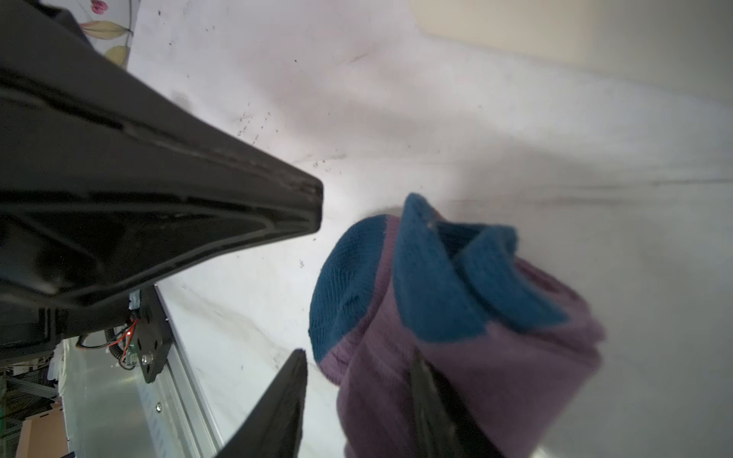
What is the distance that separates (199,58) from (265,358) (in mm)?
271

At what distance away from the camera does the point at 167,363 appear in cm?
28.0

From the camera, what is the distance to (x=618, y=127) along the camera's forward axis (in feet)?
0.268

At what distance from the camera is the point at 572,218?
8.8 cm

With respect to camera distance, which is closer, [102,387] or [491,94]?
[491,94]

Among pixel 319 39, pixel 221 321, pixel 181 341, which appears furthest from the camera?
pixel 181 341

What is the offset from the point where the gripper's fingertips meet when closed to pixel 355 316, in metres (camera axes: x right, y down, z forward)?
(0.000, -0.010, 0.016)

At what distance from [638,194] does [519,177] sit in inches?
1.26

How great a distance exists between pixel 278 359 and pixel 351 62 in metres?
0.181

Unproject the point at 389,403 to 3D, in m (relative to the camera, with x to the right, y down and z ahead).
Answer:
(0.012, 0.063, 0.093)

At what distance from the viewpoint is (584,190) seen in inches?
3.39

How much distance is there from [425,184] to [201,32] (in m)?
0.283

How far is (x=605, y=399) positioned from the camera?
82 mm

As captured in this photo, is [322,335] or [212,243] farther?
[322,335]

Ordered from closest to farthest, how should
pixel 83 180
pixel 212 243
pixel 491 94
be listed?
1. pixel 83 180
2. pixel 212 243
3. pixel 491 94

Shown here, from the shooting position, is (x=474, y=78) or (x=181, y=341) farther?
(x=181, y=341)

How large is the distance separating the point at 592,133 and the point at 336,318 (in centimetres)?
11.6

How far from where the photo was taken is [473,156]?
0.107 metres

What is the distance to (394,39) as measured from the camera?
0.130 metres

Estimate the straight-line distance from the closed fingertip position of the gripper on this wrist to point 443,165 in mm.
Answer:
84

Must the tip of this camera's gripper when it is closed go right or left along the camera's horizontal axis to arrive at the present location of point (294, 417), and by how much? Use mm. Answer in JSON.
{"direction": "left", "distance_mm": 18}

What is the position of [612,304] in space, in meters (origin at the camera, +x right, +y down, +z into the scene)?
(0.081, 0.026, 0.081)

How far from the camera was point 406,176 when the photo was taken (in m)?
0.124

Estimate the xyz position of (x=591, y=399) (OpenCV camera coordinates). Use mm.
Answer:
(77, 56, 84)

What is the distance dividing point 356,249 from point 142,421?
1.259 ft

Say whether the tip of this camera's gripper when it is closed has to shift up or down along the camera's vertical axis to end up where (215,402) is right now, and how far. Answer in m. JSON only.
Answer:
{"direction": "down", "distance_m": 0.097}

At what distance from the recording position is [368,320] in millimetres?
108
